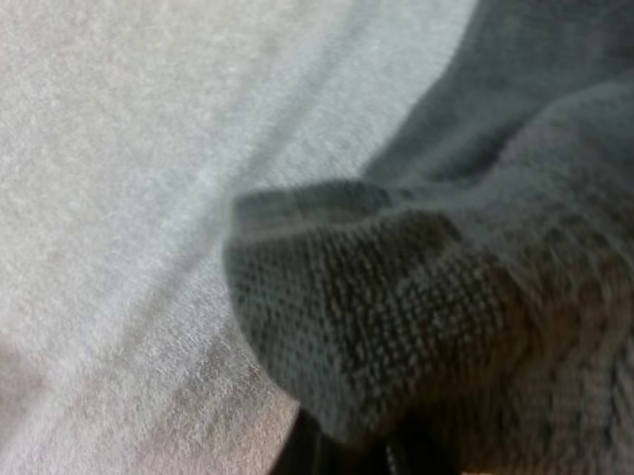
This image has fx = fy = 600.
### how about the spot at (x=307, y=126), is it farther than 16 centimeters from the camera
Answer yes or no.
Yes

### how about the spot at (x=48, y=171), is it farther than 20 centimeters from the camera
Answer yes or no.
Yes

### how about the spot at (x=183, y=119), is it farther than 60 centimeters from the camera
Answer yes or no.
No

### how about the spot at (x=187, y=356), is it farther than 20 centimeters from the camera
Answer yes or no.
Yes

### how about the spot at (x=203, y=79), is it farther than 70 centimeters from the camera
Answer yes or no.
No

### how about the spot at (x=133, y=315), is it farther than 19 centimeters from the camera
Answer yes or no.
Yes

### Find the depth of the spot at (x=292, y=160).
Roughly 32.3 centimeters.

